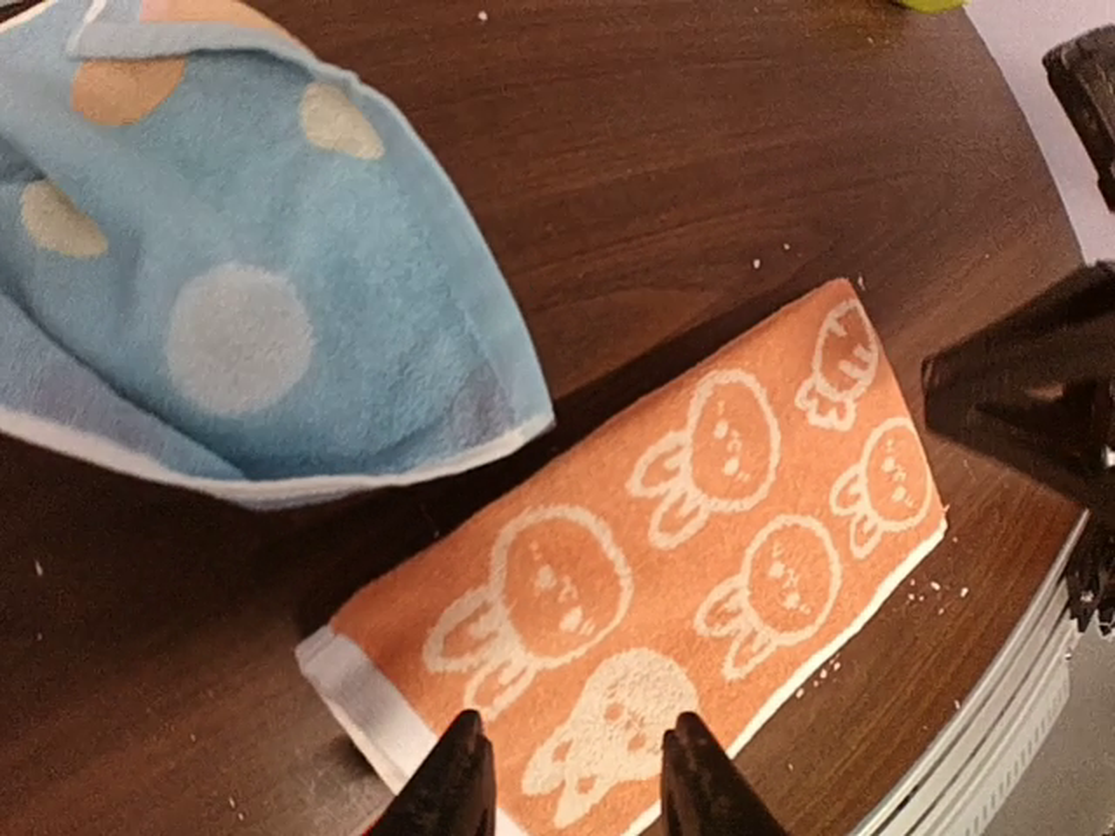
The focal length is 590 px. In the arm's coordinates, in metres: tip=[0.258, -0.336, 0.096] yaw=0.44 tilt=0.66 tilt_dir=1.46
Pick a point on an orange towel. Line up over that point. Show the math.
Orange towel: pixel (699, 552)
Going straight down, the gripper lands at: (485, 651)
Gap right in the image ≈ 0.072 m
Gap up in the image ≈ 0.026 m
Image right, in the arm's axes = (cos(yaw), sin(yaw)) = (cos(0.44), sin(0.44)) = (0.905, 0.426)
Image up, in the arm's axes = (-sin(yaw), cos(yaw)) = (-0.426, 0.905)
Move = gap right * image right + gap up * image up = 0.072 * (0.905, 0.426) + 0.026 * (-0.426, 0.905) = (0.054, 0.054) m
Target = tip + move = (0.258, -0.336) + (0.054, 0.054) = (0.312, -0.282) m
Length of the move = sqrt(0.054^2 + 0.054^2) = 0.076 m
Lined up already (within 0.02 m)? 0.076 >= 0.02, so no
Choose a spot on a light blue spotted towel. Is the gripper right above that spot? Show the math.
Light blue spotted towel: pixel (256, 305)
Going straight down, the gripper lands at: (485, 651)
Gap right in the image ≈ -0.069 m
Gap up in the image ≈ 0.095 m
Image right, in the arm's axes = (cos(yaw), sin(yaw)) = (cos(0.44), sin(0.44)) = (0.905, 0.426)
Image up, in the arm's axes = (-sin(yaw), cos(yaw)) = (-0.426, 0.905)
Move = gap right * image right + gap up * image up = -0.069 * (0.905, 0.426) + 0.095 * (-0.426, 0.905) = (-0.103, 0.057) m
Target = tip + move = (0.258, -0.336) + (-0.103, 0.057) = (0.155, -0.279) m
Length of the move = sqrt((-0.103)^2 + 0.057^2) = 0.118 m
Lined up (within 0.02 m)? 0.118 >= 0.02, so no
